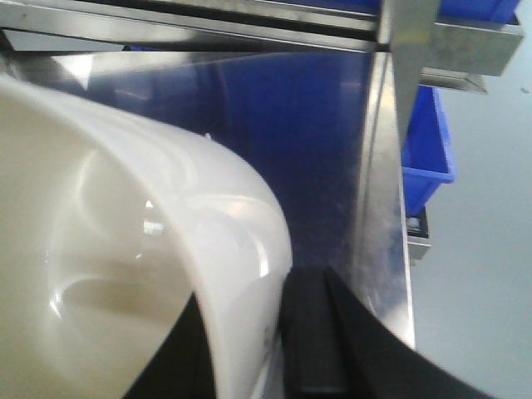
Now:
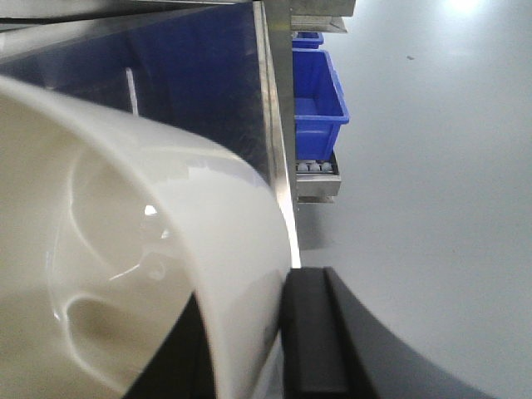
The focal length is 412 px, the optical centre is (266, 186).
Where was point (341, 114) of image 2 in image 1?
[444, 171]
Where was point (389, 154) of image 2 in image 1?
[489, 212]
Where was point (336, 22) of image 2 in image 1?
[474, 80]
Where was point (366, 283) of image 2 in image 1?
hidden
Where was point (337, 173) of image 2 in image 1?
[426, 235]
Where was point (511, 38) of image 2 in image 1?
out of view
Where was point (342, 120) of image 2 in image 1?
[444, 179]
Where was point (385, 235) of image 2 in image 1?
[471, 318]
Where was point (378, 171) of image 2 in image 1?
[473, 232]
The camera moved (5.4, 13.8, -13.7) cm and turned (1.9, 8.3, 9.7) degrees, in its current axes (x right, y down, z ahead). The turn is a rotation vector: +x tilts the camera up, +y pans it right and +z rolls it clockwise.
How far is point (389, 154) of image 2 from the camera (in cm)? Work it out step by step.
Same point in image 1: (489, 212)
Lens distortion: small
With the camera's turn undone = (489, 212) rotated by (-1.9, -8.3, -9.7) degrees = (420, 193)
Disparity in y = 193 - 154 = 39 px
Pixels from centre = 193 - 186 = 7 px
Depth = (focal length × move down - pixels from centre × move ahead) / disparity = (412 × 13.8 - 7 × (-13.7)) / 39 = (5685.6 - (-95.9)) / 39 = 5781.5 / 39 = 148.2 cm
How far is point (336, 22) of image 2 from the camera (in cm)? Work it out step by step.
Same point in image 1: (474, 80)
Lens distortion: small
With the camera's turn undone = (474, 80) rotated by (-1.9, -8.3, -9.7) degrees = (385, 73)
Disparity in y = 73 - 22 = 51 px
Pixels from centre = 73 - 186 = -113 px
Depth = (focal length × move down - pixels from centre × move ahead) / disparity = (412 × 13.8 - (-113) × (-13.7)) / 51 = (5685.6 - 1548.1) / 51 = 4137.5 / 51 = 81.1 cm
